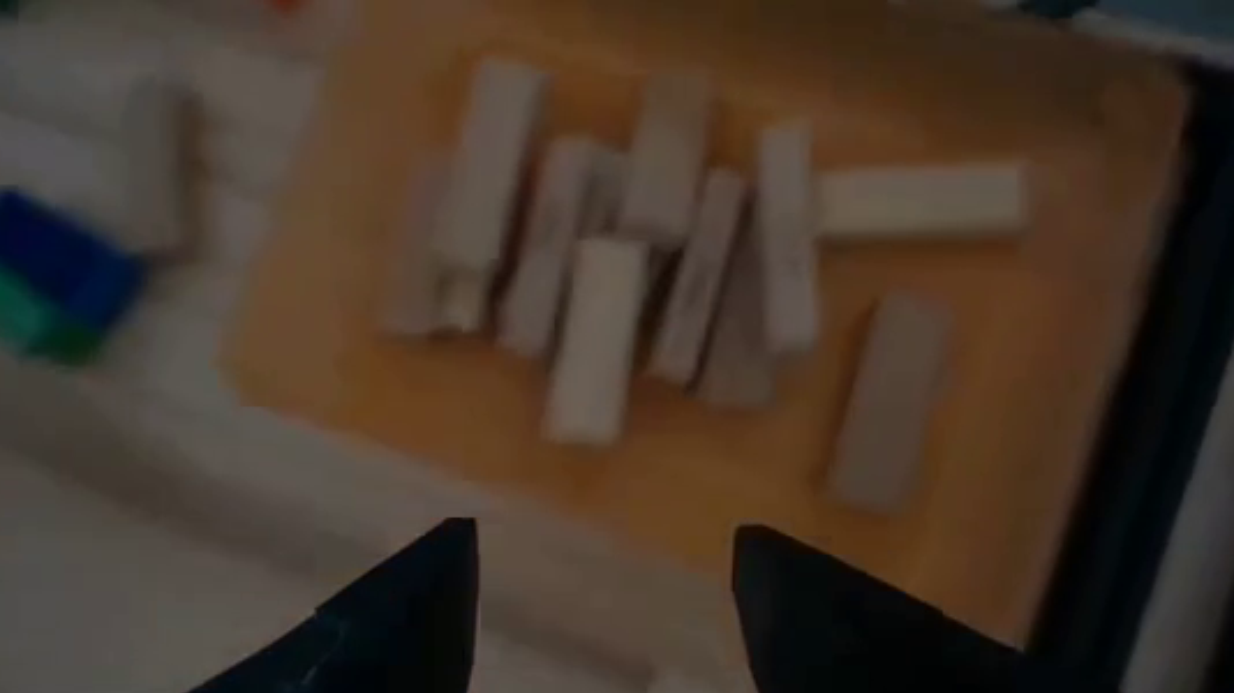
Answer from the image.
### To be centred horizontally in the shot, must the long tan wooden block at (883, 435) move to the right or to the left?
left

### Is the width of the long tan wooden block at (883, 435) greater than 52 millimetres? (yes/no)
no

